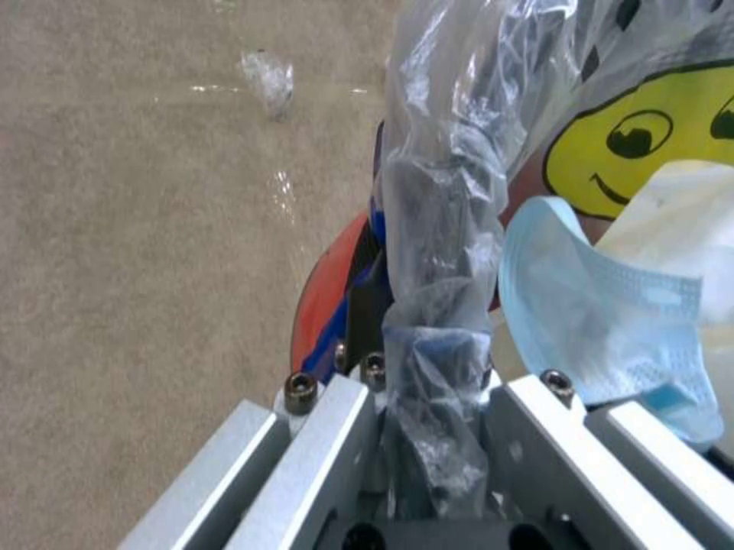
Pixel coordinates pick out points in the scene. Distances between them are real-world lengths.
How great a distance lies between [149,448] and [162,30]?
0.523m

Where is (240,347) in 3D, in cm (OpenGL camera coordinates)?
(-17.3, -7.7, -51.3)

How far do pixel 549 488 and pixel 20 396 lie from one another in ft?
1.697

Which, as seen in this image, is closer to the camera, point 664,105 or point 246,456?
point 246,456

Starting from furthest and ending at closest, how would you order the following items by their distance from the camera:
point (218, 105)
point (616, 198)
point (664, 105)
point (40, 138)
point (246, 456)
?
point (218, 105) > point (40, 138) > point (616, 198) > point (664, 105) > point (246, 456)

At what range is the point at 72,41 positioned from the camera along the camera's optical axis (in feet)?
1.834

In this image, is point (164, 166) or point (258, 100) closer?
point (164, 166)

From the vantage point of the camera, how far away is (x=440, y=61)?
4.62 inches

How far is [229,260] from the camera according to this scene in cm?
55.0

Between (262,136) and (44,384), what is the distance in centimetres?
41.0

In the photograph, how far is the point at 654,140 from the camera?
176 millimetres

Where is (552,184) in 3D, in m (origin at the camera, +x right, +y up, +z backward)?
(0.098, 0.035, -0.195)

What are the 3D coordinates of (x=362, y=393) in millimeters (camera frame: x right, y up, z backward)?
(-1, -21, -86)

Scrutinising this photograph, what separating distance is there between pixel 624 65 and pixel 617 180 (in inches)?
2.01

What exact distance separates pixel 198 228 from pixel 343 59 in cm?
47.4

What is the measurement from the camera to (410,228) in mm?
108

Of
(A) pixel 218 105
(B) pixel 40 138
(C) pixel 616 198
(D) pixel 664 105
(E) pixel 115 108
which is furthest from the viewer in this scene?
(A) pixel 218 105

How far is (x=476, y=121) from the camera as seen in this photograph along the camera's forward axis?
0.107m

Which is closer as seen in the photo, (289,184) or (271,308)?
(271,308)

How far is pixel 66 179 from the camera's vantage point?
487 mm

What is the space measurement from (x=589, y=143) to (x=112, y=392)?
49.7 cm

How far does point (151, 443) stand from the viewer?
42.9 centimetres

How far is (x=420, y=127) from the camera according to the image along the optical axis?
0.374 feet
